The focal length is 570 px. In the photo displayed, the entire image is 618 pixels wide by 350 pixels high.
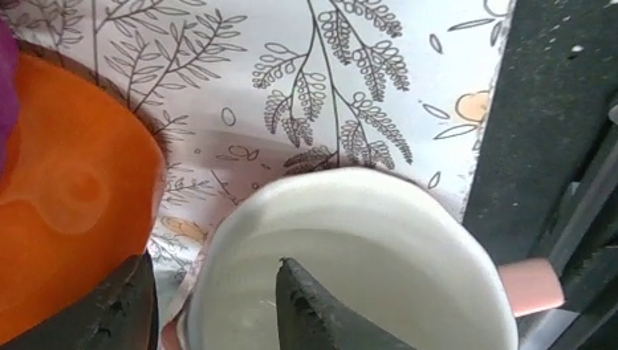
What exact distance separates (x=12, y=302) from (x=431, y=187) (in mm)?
110

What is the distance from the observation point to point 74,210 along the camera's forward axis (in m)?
0.13

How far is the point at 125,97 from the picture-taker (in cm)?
15.2

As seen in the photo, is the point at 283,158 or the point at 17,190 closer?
the point at 17,190

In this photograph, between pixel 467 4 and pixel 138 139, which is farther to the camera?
pixel 138 139

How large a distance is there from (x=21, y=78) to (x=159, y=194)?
0.05 meters

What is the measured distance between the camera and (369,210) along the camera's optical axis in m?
0.16

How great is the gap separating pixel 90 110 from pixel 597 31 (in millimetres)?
112

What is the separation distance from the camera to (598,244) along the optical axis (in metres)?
0.17

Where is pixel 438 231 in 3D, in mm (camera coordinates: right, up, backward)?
(33, -15, -156)

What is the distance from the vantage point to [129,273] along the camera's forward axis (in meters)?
0.12

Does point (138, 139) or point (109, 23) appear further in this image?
point (138, 139)

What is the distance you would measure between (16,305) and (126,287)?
0.03 metres

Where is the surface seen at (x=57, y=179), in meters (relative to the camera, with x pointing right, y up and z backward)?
(-0.060, -0.001, -0.130)

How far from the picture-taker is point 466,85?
12.3cm

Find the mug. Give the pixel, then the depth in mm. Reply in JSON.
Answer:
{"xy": [378, 260], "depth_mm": 165}

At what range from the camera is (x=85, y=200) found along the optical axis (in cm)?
13.4

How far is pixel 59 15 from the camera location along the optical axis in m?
0.13
